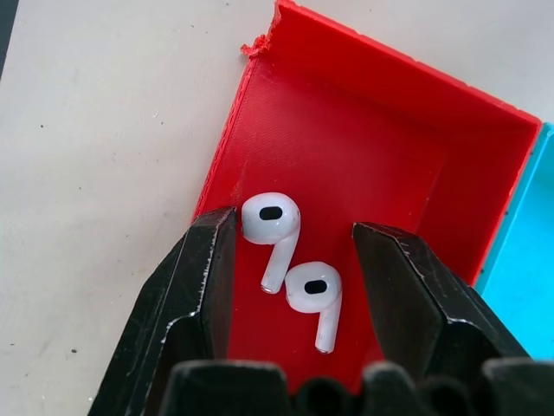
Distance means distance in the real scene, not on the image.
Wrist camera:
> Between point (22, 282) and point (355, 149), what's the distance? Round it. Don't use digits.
eleven centimetres
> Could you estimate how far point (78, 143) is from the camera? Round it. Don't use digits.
eleven centimetres
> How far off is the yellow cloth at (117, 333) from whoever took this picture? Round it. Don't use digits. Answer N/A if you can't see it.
N/A
